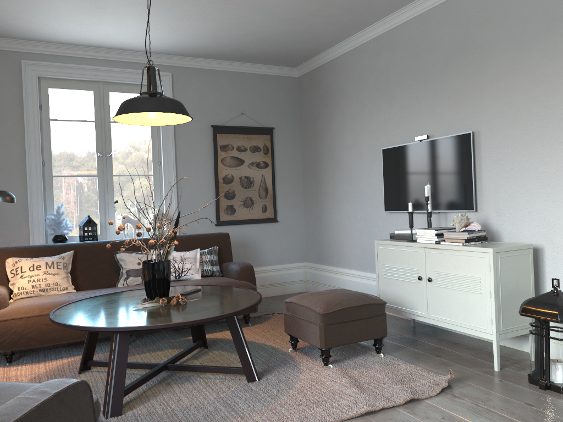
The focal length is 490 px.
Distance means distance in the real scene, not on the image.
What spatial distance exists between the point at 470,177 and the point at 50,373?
3302mm

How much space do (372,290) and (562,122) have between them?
7.80ft

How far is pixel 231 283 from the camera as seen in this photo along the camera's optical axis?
4247 mm

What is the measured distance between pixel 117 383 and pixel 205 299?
2.51ft

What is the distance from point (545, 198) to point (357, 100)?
2.26 metres

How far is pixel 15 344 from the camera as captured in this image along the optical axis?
3.43 metres

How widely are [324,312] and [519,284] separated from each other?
1.25 metres

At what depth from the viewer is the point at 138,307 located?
2987 millimetres

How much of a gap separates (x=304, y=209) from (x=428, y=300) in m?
2.75

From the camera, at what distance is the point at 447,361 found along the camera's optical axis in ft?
10.5

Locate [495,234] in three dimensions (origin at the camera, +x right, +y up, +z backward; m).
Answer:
(1.57, -0.20, -3.57)

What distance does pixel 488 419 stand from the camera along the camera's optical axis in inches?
92.7

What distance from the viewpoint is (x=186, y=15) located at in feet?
13.7

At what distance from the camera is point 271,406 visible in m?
2.60

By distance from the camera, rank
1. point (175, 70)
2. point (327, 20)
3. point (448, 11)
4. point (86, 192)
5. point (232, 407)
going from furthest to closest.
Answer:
point (175, 70) > point (86, 192) > point (327, 20) > point (448, 11) > point (232, 407)

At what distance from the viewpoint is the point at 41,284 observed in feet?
12.9

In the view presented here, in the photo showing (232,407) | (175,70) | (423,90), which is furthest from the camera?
(175,70)

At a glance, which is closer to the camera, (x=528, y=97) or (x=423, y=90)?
(x=528, y=97)

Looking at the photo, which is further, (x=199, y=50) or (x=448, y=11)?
(x=199, y=50)

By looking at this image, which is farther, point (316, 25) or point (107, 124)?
point (107, 124)

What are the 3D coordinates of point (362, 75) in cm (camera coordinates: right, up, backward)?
(81, 133, -489)

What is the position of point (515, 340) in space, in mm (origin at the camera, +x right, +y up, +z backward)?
(1637, -928, -3411)

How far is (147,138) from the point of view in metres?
5.23
